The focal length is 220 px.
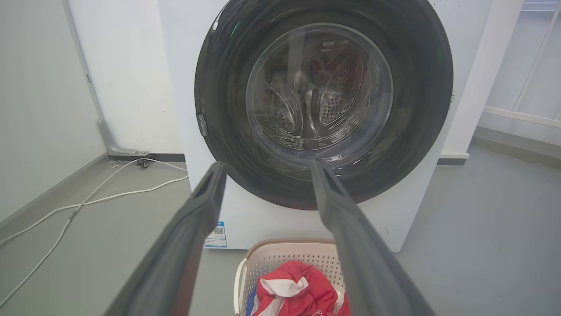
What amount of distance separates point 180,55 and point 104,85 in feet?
3.009

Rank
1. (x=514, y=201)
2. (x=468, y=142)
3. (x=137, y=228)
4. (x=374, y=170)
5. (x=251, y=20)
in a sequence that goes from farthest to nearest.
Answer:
1. (x=468, y=142)
2. (x=514, y=201)
3. (x=137, y=228)
4. (x=374, y=170)
5. (x=251, y=20)

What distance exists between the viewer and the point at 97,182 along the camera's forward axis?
3.362ft

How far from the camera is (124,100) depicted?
3.467 feet

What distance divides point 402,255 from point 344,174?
1.374ft

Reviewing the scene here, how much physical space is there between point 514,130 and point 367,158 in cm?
180.0

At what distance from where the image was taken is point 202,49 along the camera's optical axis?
1.265 ft

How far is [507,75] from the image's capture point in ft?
4.527

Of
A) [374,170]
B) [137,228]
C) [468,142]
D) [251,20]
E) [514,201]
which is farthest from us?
[468,142]

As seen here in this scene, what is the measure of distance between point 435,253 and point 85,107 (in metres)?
1.588

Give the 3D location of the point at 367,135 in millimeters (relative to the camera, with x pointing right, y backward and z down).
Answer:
(208, -502, -38)

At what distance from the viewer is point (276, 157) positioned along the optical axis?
0.515m

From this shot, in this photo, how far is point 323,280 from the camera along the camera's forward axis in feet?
1.740

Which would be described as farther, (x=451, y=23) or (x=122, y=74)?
(x=122, y=74)

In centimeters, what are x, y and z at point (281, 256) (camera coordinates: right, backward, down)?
(0.6, -55.8, 27.3)

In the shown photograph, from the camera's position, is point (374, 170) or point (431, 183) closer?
point (374, 170)

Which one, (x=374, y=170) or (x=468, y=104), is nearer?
(x=374, y=170)

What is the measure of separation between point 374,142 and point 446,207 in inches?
27.42

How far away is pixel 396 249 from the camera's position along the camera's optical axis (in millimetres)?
651

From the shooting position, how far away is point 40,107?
794 mm

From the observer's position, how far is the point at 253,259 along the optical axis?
0.520 meters

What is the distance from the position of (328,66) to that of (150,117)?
100.4 cm

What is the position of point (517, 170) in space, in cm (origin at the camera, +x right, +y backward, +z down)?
(135.7, -114.4, 10.2)
